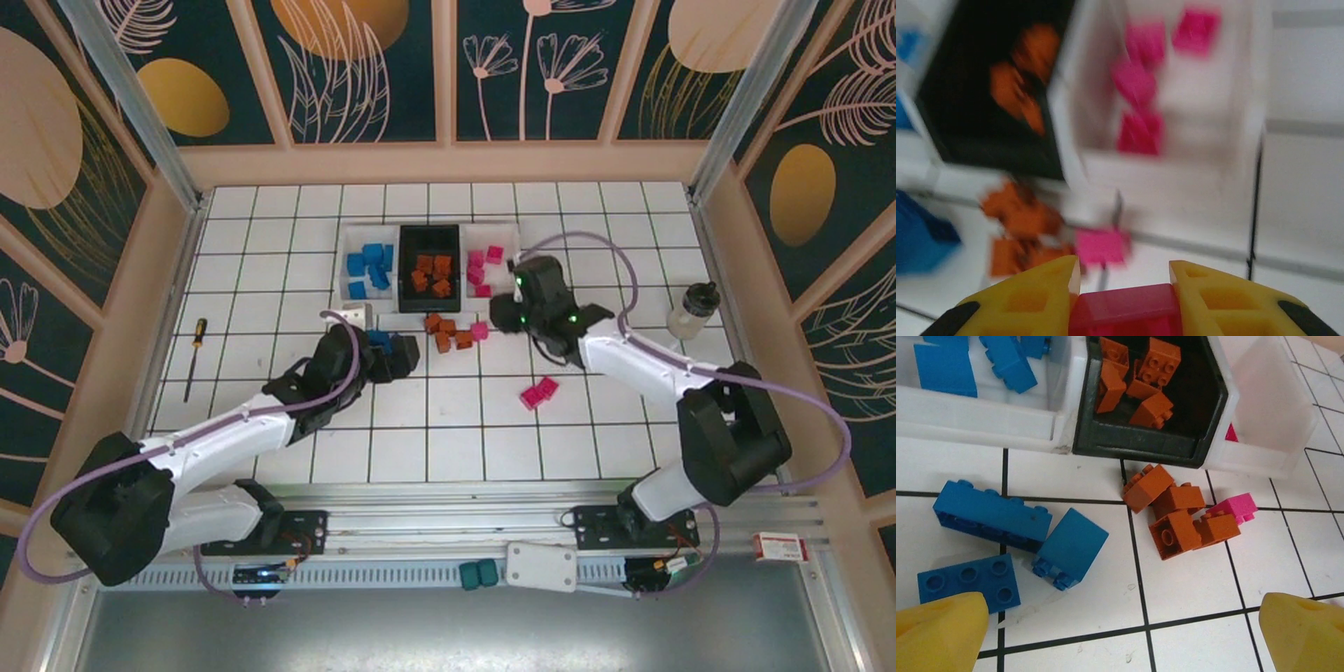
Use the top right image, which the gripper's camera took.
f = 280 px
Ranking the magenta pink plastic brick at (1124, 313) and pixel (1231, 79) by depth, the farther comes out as pixel (1231, 79).
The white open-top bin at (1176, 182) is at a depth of 17.6cm.
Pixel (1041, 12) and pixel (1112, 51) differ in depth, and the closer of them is pixel (1112, 51).
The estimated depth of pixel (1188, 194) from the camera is 17.7cm.
